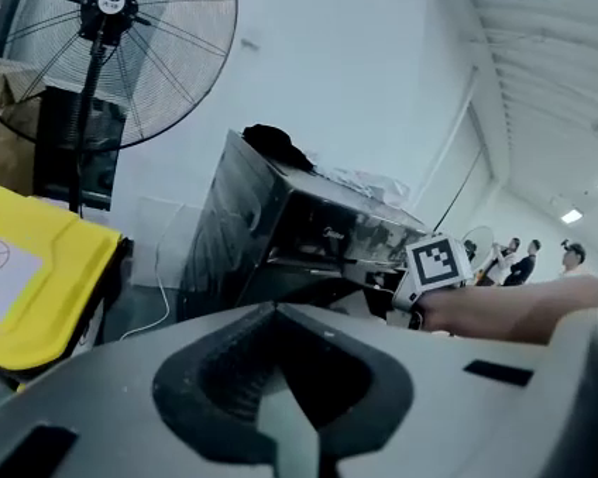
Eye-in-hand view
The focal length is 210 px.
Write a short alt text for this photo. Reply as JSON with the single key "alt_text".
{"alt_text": "Tilted wide-angle view from a gripper in a white-walled room, with a dark boxy appliance, a large fan and people in the background."}
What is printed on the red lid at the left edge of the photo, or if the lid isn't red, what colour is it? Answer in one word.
Yellow
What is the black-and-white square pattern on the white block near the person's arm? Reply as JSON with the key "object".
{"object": "fiducial marker"}
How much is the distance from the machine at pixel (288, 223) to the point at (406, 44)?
62.5 inches
